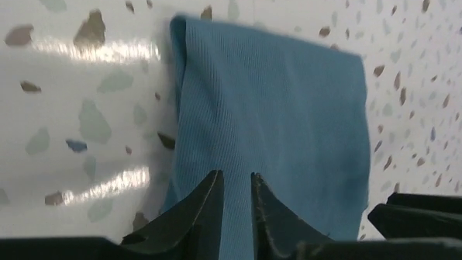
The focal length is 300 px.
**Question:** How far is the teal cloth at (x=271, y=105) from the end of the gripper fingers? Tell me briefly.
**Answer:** From the end effector fingertips to the teal cloth at (x=271, y=105) it is 0.079 metres.

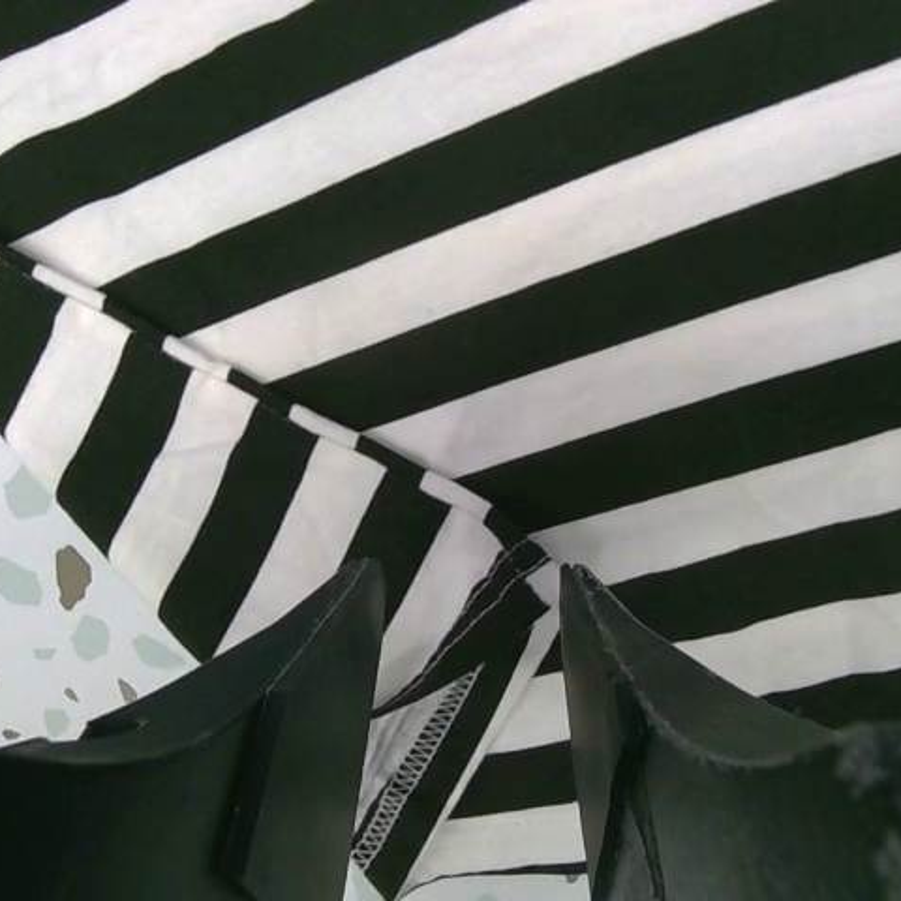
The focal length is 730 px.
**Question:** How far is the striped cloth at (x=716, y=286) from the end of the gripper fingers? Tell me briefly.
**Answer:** From the end effector fingertips to the striped cloth at (x=716, y=286) it is 0.086 metres.

